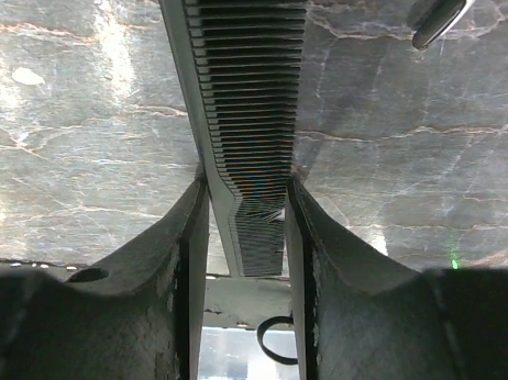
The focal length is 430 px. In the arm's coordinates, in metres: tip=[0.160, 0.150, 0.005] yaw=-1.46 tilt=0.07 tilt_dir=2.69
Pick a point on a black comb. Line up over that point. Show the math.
Black comb: at (232, 13)
Spot straight below the gripper: (248, 189)
Gap right in the picture ≈ -0.002 m
Gap up in the picture ≈ 0.077 m
Picture right, in the arm's axes = (cos(yaw), sin(yaw)) = (cos(-1.46), sin(-1.46)) = (0.111, -0.994)
Picture up, in the arm's axes = (-sin(yaw), cos(yaw)) = (0.994, 0.111)
Move = gap right × picture right + gap up × picture up = -0.002 × (0.111, -0.994) + 0.077 × (0.994, 0.111) = (0.076, 0.011) m
Target = tip + move = (0.160, 0.150) + (0.076, 0.011) = (0.236, 0.161) m
Distance to move = √(0.076² + 0.011²) = 0.077 m
Lined up already (within 0.02 m)? 0.077 ≥ 0.02, so no
